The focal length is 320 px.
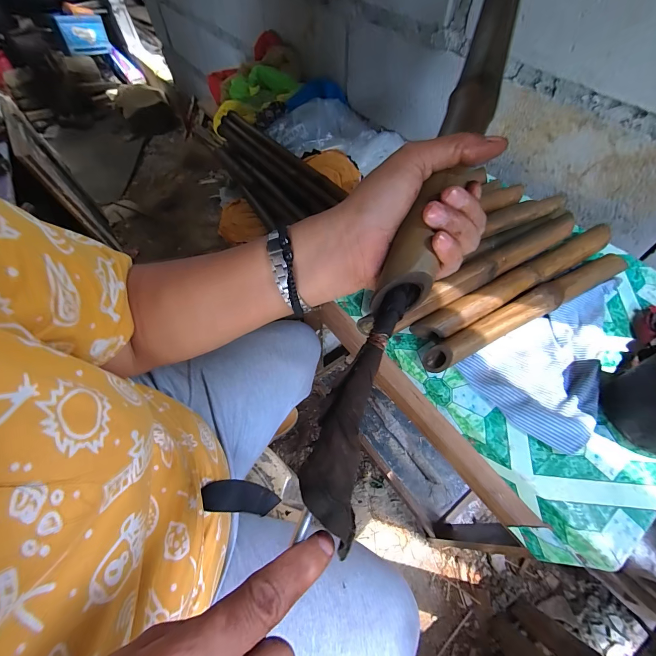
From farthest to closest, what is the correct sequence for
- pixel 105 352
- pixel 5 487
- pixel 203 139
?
1. pixel 203 139
2. pixel 105 352
3. pixel 5 487

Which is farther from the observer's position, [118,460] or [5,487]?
[118,460]

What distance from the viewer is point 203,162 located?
4.903 feet

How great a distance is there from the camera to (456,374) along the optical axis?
0.393m

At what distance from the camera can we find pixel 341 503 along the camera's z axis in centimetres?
16.2

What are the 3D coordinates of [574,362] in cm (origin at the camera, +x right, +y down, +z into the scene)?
(30.6, 4.3, 39.3)

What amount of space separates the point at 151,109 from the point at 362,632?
94.74 inches

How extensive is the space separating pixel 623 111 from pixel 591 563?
2.053 feet

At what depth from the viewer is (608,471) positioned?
1.105 feet

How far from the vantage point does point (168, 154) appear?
5.609 feet

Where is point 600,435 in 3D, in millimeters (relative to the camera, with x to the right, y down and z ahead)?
(306, 120, 356)

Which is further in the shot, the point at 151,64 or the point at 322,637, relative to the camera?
the point at 151,64

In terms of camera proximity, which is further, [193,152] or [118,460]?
[193,152]

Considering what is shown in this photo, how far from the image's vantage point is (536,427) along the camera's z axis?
0.350m

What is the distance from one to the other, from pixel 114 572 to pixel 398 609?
31.9 centimetres

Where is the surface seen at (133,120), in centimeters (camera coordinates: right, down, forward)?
(-114.8, -122.7, 187.0)

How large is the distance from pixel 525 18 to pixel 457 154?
0.545 metres

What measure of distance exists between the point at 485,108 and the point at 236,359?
43.4 centimetres

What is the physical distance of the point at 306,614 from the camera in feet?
1.087

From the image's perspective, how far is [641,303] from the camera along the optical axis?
45.3 cm

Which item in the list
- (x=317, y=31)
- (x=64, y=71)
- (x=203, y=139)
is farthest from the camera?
(x=64, y=71)

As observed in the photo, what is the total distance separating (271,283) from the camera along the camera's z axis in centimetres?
23.4

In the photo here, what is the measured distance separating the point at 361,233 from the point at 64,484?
0.223 meters
